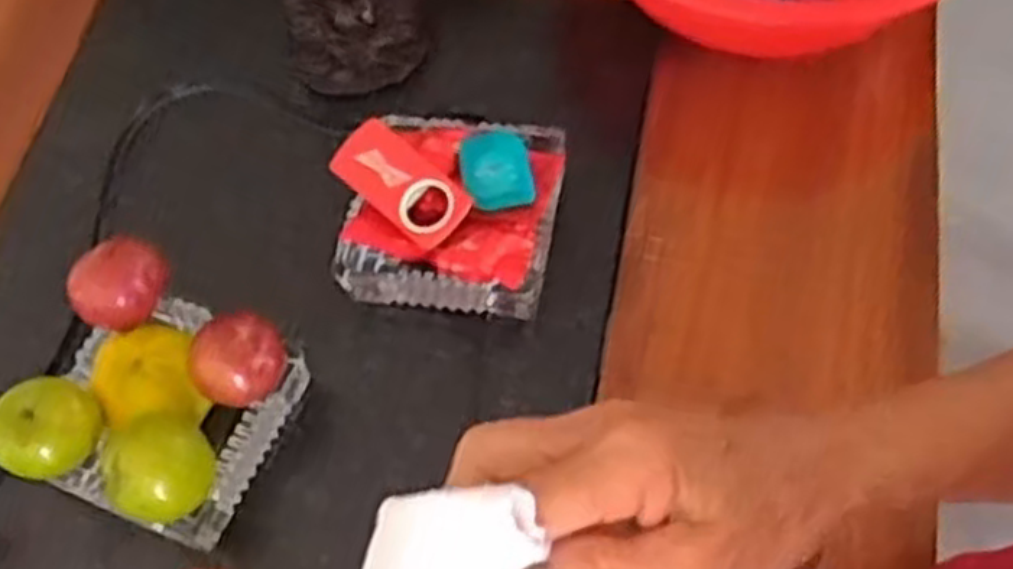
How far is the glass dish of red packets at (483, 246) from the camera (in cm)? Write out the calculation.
Edge pixels: (337, 234), (554, 233)
Actual size ≈ 13.1 cm
Size in the image = √((554 - 337)² + (234 - 233)²) = 217 px
Focal length ≈ 1060 px
Distance = focal length · actual size / size in the image = 1060 · 13.1 / 217 = 64.0 cm
